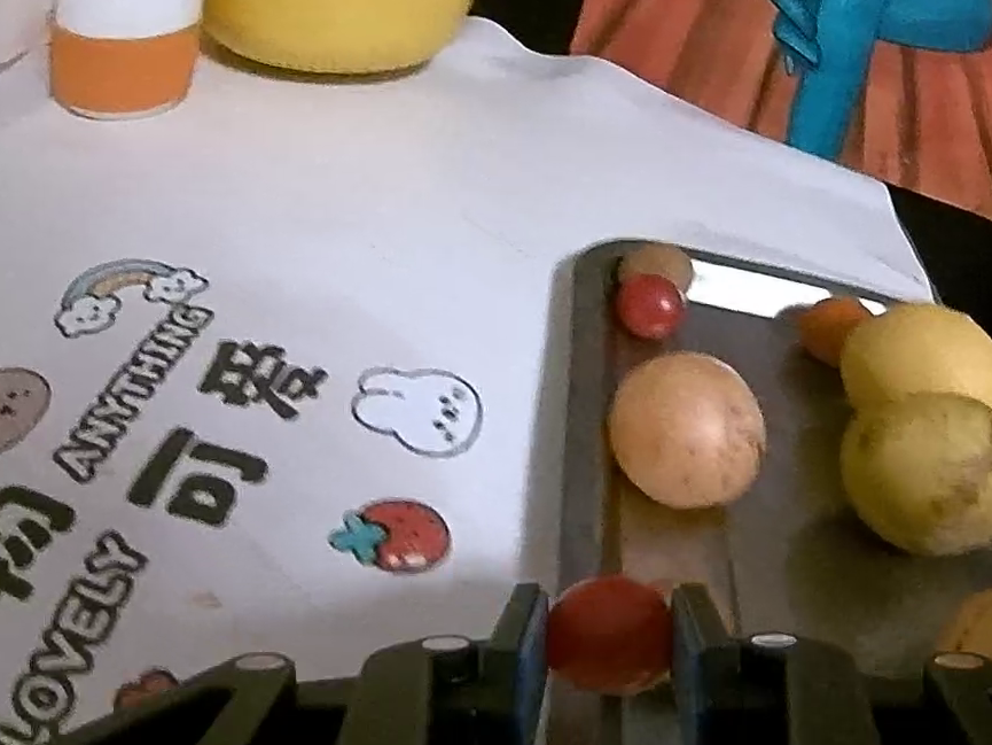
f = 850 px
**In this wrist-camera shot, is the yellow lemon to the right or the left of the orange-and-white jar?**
Right

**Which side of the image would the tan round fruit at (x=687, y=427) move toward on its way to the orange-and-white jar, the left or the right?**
Left

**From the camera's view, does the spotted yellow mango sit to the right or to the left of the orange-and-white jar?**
Right

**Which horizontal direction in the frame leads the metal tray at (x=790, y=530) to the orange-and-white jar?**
Left

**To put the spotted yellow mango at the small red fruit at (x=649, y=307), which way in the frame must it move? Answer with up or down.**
Up

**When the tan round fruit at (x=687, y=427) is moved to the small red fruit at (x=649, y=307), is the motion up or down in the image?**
Up

